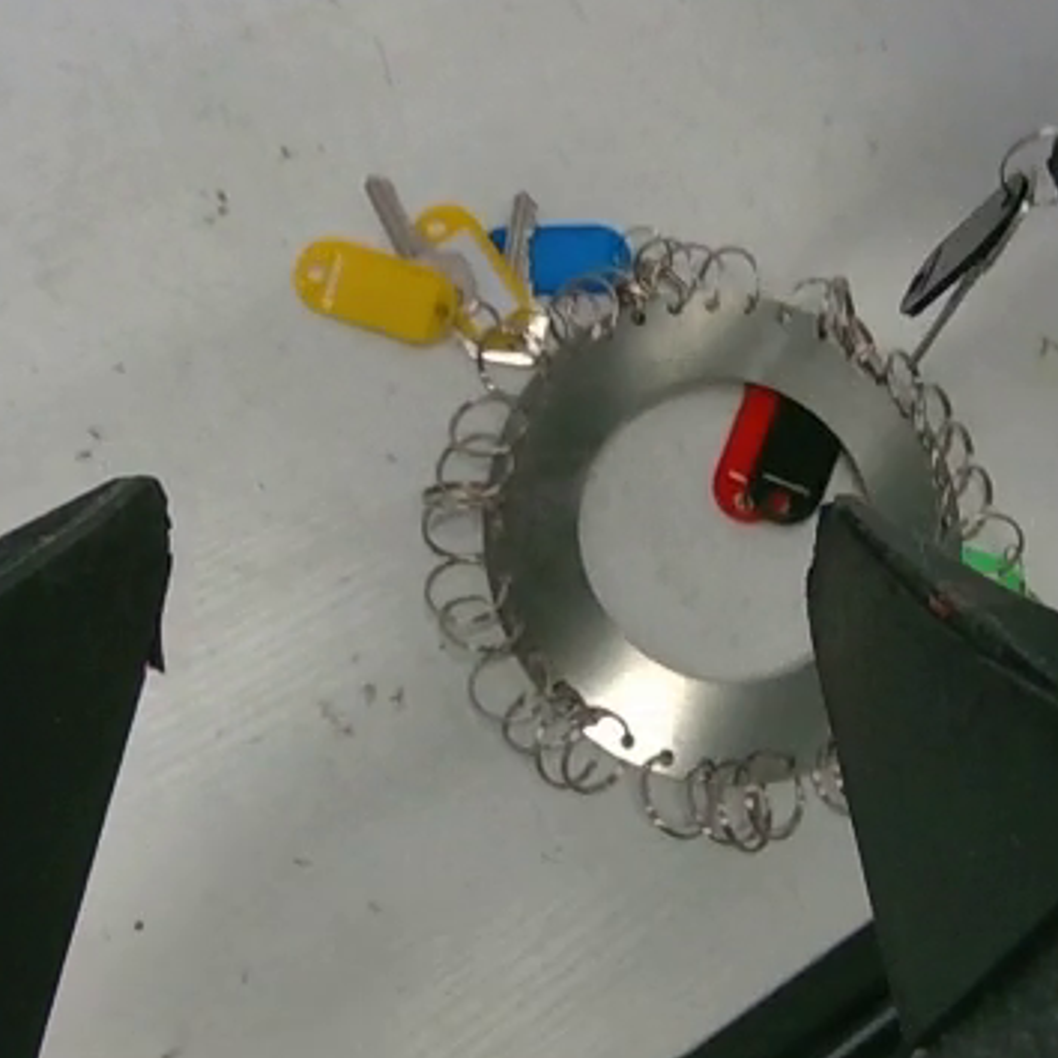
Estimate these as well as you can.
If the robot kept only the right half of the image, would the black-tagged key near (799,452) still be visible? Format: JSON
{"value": "yes"}
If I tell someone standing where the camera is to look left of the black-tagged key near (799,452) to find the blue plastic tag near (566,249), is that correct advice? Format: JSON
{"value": "yes"}
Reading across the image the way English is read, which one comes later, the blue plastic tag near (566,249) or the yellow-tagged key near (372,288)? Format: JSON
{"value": "the blue plastic tag"}
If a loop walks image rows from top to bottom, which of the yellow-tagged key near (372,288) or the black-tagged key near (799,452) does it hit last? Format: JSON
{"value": "the black-tagged key"}
